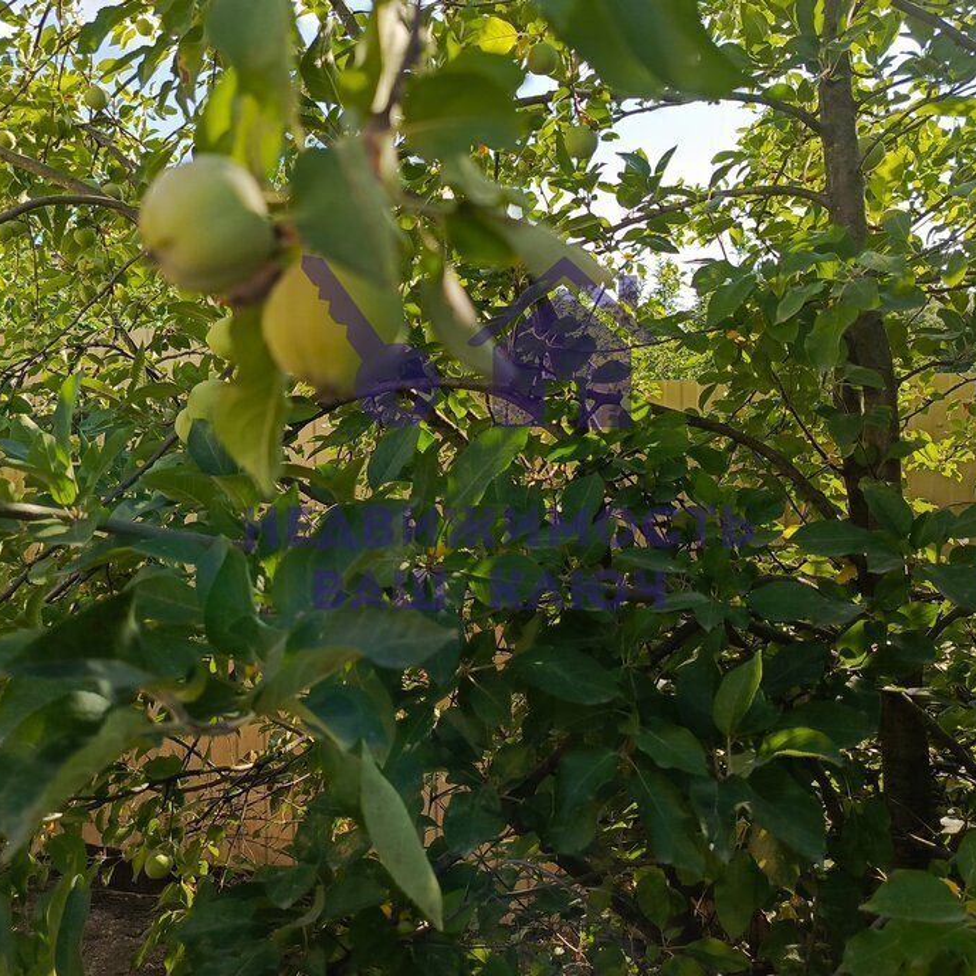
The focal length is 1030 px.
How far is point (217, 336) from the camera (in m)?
0.599
